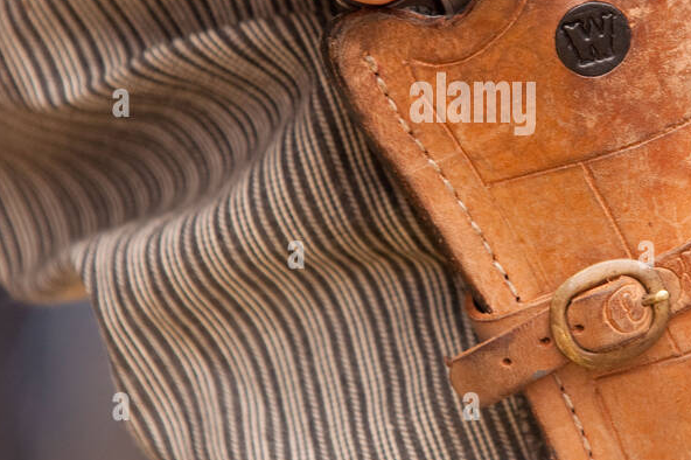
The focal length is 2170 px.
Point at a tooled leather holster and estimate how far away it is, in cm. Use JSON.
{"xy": [602, 213], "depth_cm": 49.4}
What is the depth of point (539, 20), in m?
0.48
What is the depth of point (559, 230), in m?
0.50
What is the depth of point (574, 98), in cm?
48.8
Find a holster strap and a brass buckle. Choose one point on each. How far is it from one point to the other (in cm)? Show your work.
Holster strap: pixel (623, 304), depth ≈ 48.8 cm
Brass buckle: pixel (595, 283), depth ≈ 49.0 cm
Gap across the image ≈ 0.8 cm
Depth gap = 49.0 - 48.8 = 0.2 cm
Straight-line distance = √(gap across the image² + depth gap²) = √(0.8² + 0.2²) = 0.8 cm
